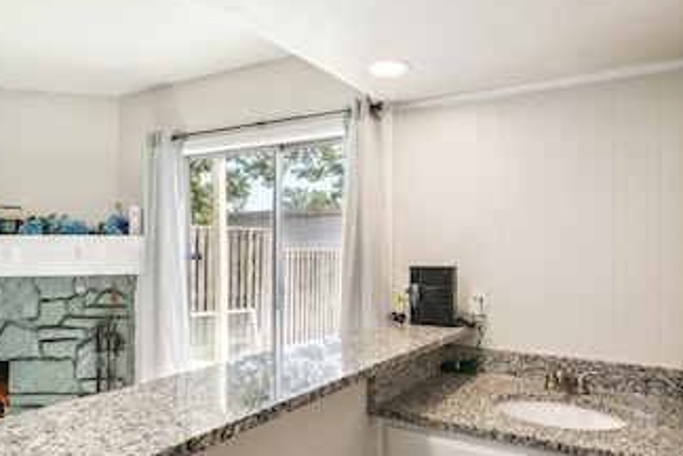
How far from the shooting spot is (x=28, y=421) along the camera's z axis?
0.93 meters

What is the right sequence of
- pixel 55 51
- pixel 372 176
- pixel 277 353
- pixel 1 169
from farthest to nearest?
pixel 1 169, pixel 55 51, pixel 372 176, pixel 277 353

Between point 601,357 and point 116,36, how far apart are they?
2738 millimetres

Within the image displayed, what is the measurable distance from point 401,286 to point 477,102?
36.2 inches

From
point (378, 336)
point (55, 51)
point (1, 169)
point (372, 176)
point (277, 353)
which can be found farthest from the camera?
point (1, 169)

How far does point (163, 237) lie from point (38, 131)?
114 cm

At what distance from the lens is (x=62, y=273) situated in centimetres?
340

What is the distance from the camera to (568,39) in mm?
1664

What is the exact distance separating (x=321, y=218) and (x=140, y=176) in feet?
5.11

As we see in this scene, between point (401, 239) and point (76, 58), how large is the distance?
6.91 ft

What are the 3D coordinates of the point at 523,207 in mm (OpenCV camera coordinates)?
(791, -73, 2067)

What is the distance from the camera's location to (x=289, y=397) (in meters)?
1.06

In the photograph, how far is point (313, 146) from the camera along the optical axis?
2880 mm

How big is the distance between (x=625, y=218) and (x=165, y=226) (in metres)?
2.71

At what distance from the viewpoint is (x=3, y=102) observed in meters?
3.51

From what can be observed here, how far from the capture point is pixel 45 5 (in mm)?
2356

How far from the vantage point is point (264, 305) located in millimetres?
3070

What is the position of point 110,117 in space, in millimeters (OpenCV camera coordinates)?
(-1625, -759, 3739)

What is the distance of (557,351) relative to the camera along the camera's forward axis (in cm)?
194

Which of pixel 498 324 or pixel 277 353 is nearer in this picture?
pixel 277 353

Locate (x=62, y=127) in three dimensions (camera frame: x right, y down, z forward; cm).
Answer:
(-190, -66, 363)

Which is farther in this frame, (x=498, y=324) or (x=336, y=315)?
(x=336, y=315)
